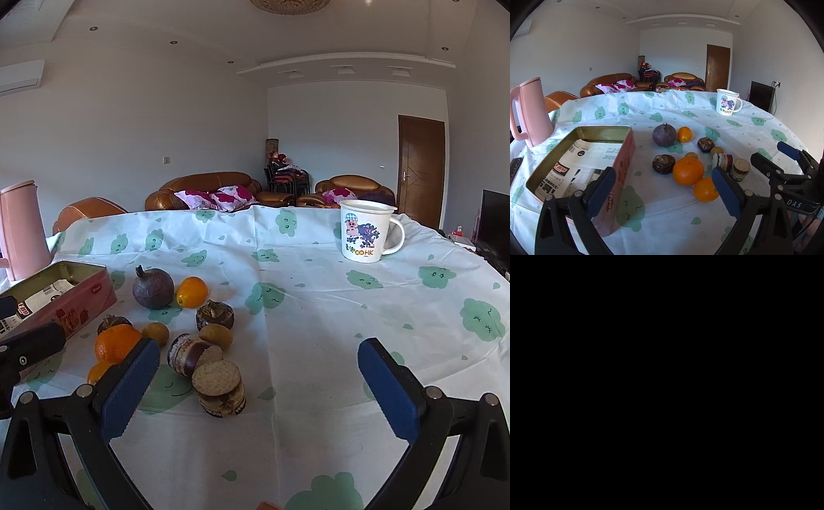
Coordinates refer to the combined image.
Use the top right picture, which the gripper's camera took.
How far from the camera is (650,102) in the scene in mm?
457

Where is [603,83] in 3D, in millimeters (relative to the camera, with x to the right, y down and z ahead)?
(-1413, -1206, 2403)

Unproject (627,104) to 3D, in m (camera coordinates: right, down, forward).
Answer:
(-0.139, -0.113, 0.436)

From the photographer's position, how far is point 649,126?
1.102ft

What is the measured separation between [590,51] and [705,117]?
3.152 meters

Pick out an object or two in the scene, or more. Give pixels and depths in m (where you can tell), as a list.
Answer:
- small oval orange fruit [684, 134]: 0.260 m
- tin [625, 157]: 0.186 m
- white cartoon mug [726, 105]: 0.420 m
- tablecloth [667, 225]: 0.115 m
- tall pink plastic kettle [529, 111]

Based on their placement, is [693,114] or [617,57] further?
[617,57]

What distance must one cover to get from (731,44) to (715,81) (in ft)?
5.493

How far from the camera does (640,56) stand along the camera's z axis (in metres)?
4.008

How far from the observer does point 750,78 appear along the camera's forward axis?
211.9 cm

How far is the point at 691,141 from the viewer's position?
10.97 inches

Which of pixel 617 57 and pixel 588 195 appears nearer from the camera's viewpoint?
pixel 588 195

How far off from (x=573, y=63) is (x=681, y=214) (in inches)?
116.54

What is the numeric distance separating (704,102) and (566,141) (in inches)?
20.62

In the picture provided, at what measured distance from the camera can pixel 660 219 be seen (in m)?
0.122

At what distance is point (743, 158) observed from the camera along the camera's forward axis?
0.217 metres

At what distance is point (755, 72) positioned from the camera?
5.948 feet

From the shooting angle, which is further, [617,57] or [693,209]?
[617,57]
